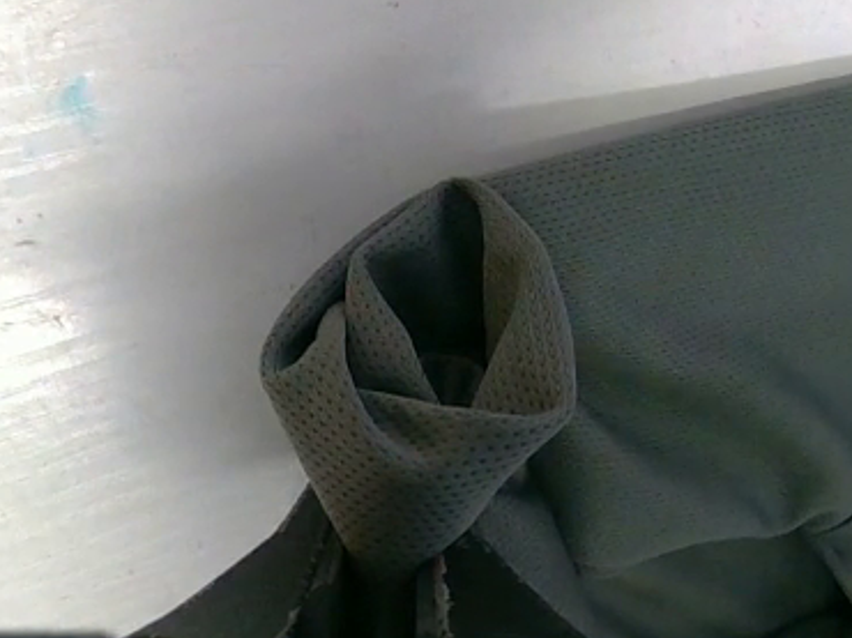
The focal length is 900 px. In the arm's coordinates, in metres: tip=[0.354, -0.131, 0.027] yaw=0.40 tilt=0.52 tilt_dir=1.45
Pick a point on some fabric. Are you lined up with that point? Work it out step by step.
Fabric: at (793, 378)
Where the gripper would land: (376, 437)
Error right in the image ~ 0.081 m
Error up in the image ~ 0.006 m
Image right, in the arm's axes = (cos(yaw), sin(yaw)) = (cos(0.40), sin(0.40)) = (0.921, 0.389)
Image up, in the arm's axes = (-sin(yaw), cos(yaw)) = (-0.389, 0.921)
Move = error right * image right + error up * image up = 0.081 * (0.921, 0.389) + 0.006 * (-0.389, 0.921) = (0.072, 0.037) m
New position = tip + move = (0.354, -0.131) + (0.072, 0.037) = (0.426, -0.094) m
Length of the move = sqrt(0.072**2 + 0.037**2) = 0.081 m
Lined up (within 0.02 m)? 0.081 >= 0.02, so no
